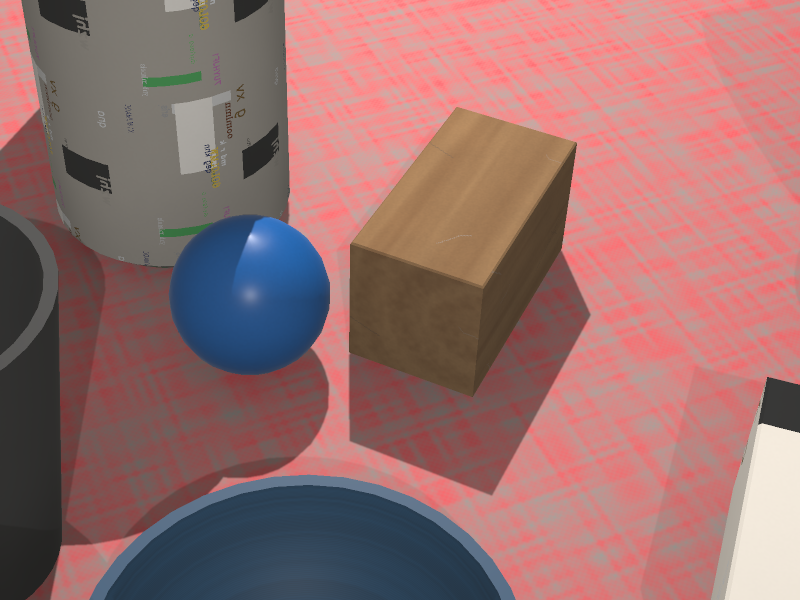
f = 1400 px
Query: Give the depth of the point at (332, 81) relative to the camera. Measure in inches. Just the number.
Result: 19.1
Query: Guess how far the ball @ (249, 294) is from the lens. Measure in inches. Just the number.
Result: 13.9
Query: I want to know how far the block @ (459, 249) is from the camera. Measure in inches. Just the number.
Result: 14.2
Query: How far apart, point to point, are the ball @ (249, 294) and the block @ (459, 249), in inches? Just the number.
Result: 2.2
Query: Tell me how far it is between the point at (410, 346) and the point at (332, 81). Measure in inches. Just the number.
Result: 5.6
